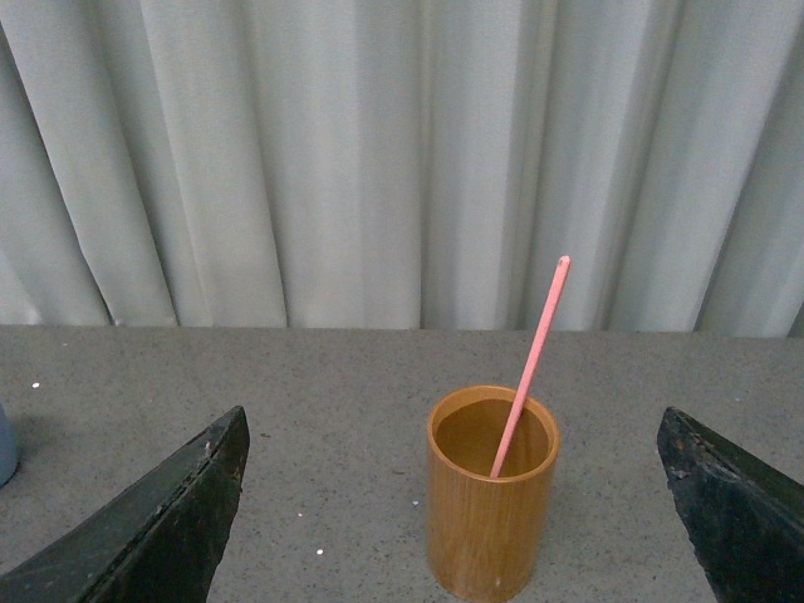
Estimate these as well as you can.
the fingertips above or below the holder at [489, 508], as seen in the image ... above
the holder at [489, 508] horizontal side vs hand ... right
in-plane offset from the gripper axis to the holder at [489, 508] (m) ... 0.041 right and 0.173 down
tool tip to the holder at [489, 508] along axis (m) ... 0.114
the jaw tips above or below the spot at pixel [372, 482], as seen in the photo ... above
